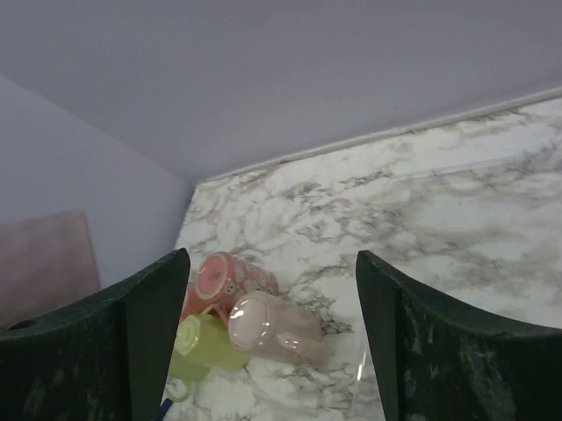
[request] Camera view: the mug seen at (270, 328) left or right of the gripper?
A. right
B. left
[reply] B.
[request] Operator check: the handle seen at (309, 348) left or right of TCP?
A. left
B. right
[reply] B.
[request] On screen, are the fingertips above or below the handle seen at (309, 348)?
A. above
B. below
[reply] A.
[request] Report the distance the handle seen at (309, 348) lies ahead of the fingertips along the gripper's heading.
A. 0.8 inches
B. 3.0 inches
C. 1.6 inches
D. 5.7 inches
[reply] B.
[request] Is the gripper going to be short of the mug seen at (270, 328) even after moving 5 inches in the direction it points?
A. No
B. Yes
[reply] A.
